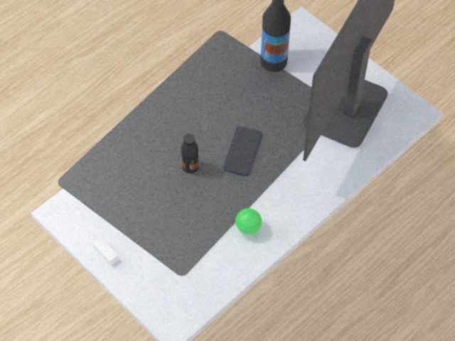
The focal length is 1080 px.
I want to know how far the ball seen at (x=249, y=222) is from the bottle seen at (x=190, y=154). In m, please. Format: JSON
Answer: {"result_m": 0.23}
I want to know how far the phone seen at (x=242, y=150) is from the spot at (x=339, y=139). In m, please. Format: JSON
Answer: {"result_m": 0.26}
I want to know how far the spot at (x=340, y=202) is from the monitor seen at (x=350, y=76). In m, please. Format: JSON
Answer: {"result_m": 0.32}
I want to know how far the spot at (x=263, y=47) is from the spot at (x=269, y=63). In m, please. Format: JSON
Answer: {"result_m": 0.05}
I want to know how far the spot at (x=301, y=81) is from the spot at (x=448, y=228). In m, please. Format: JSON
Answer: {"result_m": 0.87}
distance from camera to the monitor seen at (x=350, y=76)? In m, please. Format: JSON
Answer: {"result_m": 2.74}
